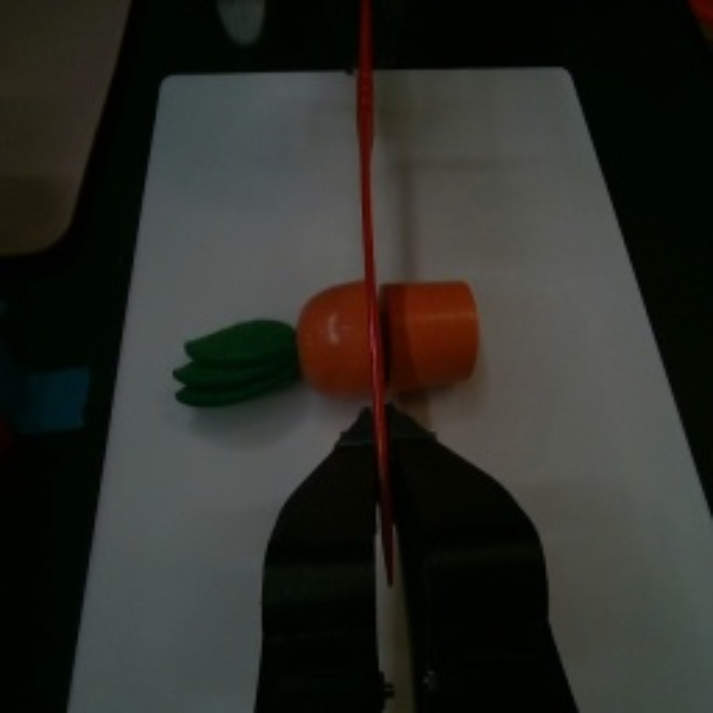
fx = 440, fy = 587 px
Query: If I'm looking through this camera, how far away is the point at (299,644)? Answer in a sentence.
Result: The camera sees the point at (299,644) at a depth of 7.1 cm.
